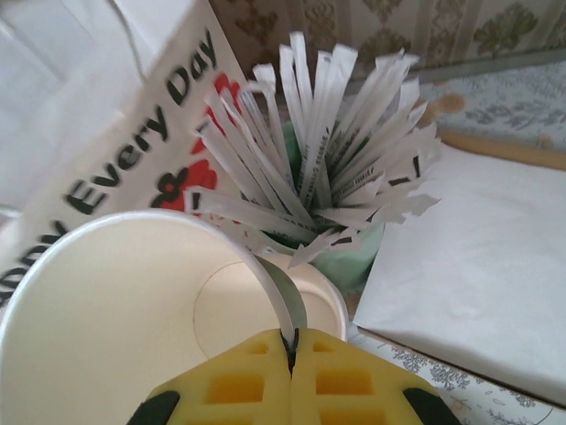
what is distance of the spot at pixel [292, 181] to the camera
28.6 cm.
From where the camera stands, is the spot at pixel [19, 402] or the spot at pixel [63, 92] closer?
The spot at pixel [19, 402].
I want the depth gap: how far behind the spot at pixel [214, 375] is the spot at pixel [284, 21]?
33.5 cm.
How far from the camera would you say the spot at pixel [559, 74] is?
40.7 cm.
